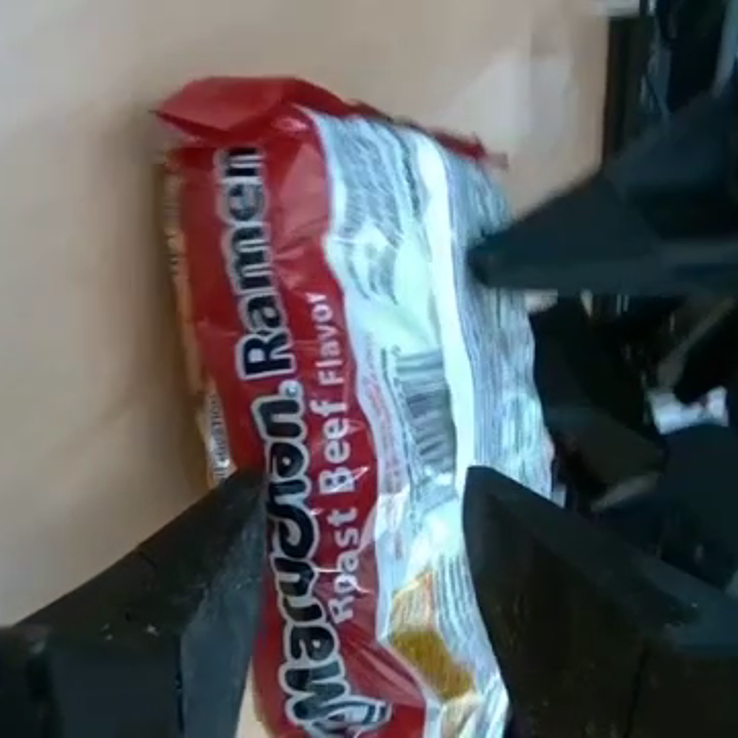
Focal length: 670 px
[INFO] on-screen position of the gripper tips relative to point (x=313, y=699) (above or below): above
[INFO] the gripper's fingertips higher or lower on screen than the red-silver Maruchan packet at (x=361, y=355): lower
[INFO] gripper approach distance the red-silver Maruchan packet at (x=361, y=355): 0.9 cm
